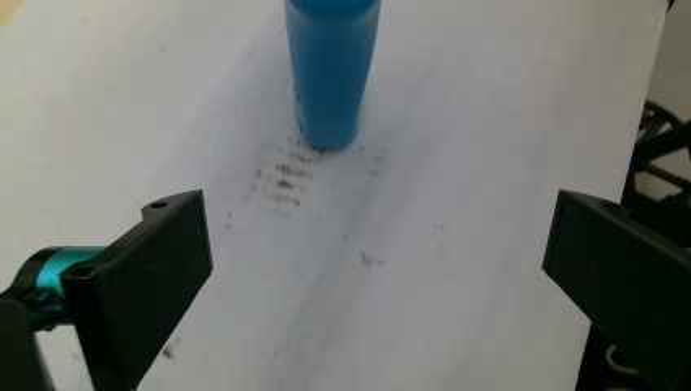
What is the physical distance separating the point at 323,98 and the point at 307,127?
1.65 inches

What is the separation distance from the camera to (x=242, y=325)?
236 millimetres

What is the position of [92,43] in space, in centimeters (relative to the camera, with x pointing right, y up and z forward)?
(-20.6, 12.4, 28.4)

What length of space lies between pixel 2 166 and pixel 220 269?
17.7 cm

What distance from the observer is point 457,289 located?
250 millimetres

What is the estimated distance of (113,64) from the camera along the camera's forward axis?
0.280m

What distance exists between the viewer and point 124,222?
0.249 m

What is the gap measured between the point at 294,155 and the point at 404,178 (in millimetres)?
85

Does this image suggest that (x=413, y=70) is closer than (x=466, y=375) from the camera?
No

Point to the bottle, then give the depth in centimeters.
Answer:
(330, 69), 18.1 centimeters

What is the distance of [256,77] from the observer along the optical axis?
0.283m

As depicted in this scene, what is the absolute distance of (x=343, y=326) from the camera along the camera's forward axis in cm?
23.9

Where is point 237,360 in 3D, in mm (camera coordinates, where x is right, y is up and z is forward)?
(-71, -108, 230)

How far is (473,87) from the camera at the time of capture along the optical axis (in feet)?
0.952

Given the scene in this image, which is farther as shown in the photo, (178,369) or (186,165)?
(186,165)

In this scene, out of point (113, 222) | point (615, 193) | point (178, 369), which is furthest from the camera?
point (615, 193)

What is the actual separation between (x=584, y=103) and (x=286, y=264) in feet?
0.901

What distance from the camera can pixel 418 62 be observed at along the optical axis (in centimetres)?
29.3
